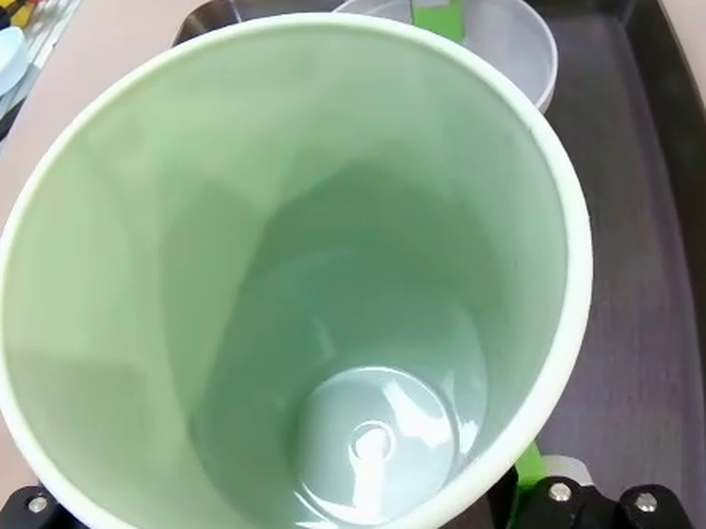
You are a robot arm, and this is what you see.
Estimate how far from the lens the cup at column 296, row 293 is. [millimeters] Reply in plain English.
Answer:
The camera sees the cup at column 296, row 293 at a depth of 159 millimeters.
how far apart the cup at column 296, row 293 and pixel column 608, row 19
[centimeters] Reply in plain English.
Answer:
The cup at column 296, row 293 and pixel column 608, row 19 are 26.1 centimeters apart.
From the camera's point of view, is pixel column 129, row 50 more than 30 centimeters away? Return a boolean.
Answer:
True
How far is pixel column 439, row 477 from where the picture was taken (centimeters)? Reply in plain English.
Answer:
The distance between the lens and pixel column 439, row 477 is 17.0 centimeters.
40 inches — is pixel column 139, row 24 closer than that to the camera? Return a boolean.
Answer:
True
